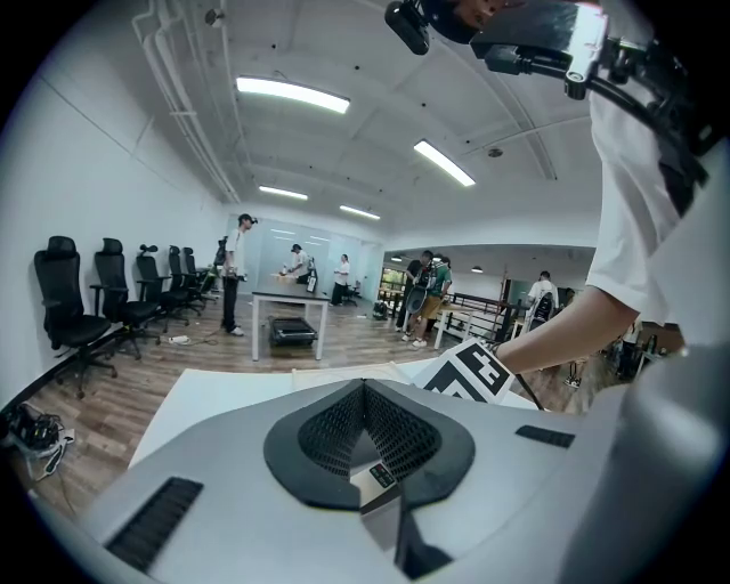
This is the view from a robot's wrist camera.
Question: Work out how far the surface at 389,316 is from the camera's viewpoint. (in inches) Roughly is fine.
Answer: It's roughly 200in from the lens.

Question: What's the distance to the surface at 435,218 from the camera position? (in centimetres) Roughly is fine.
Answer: Looks like 454cm.

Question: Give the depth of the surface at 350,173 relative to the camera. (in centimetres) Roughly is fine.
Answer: 421cm or so.

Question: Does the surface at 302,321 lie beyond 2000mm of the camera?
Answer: Yes.

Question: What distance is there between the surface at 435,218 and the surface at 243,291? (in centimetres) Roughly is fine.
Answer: About 624cm, straight-line.

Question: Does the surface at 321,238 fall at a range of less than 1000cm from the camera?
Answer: Yes.

